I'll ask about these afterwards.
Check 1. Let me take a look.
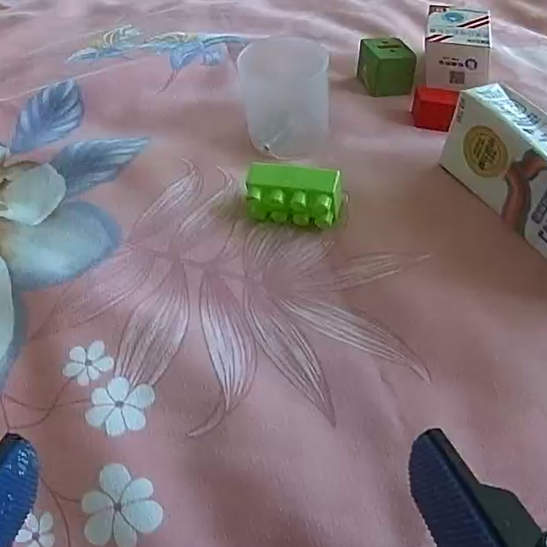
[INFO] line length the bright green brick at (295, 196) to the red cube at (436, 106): 12.1 centimetres
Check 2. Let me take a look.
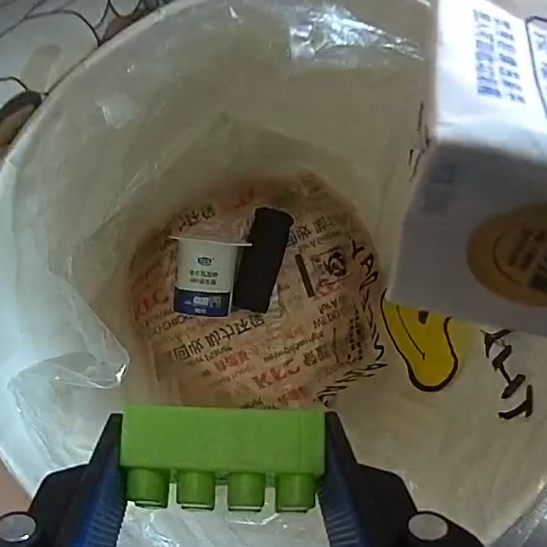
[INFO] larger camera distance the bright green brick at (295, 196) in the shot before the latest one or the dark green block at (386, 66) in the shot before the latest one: the dark green block
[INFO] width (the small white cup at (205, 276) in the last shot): 4.4 centimetres
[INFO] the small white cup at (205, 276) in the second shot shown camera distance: 39.4 centimetres
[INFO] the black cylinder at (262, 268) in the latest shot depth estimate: 42.9 centimetres
